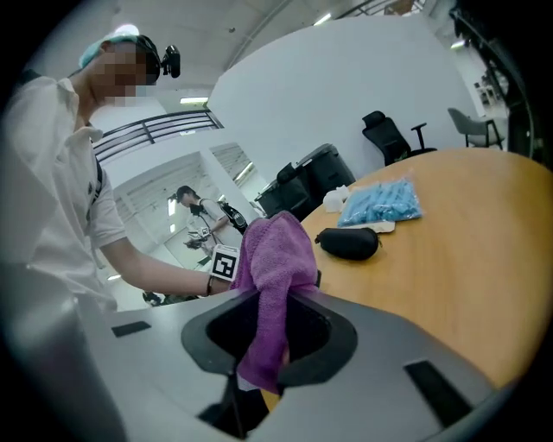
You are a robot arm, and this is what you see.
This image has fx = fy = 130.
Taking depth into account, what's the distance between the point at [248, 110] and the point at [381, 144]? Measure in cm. about 226.7 cm
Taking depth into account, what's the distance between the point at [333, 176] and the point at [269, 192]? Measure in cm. about 90.8 cm
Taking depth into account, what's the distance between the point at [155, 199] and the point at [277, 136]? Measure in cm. about 306.7 cm
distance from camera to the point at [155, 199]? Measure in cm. about 246.5 cm
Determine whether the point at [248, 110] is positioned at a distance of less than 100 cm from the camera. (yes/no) no
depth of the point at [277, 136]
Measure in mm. about 2040 mm
